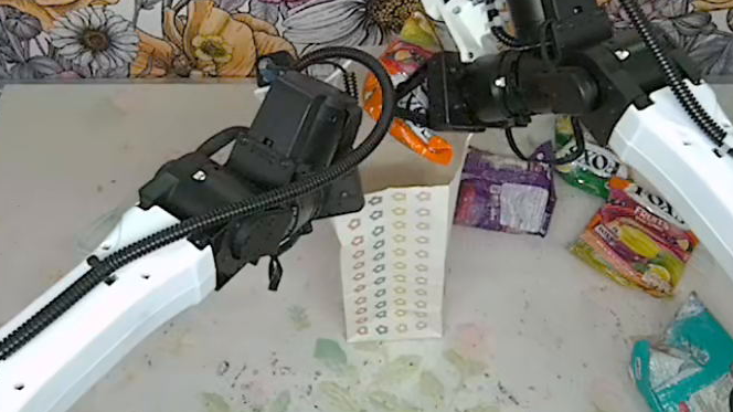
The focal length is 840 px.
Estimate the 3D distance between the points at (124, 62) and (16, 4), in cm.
16.9
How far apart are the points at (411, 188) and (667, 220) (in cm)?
44.2
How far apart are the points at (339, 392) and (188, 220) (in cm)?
46.7
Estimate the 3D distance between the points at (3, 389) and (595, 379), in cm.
69.1
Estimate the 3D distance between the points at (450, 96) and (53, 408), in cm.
39.6
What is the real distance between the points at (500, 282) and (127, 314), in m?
0.625
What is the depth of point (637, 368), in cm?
91.1
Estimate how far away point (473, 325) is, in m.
0.989
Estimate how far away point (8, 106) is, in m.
1.223
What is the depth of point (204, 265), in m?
0.528
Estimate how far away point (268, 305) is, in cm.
100.0
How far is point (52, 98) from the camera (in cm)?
123.5
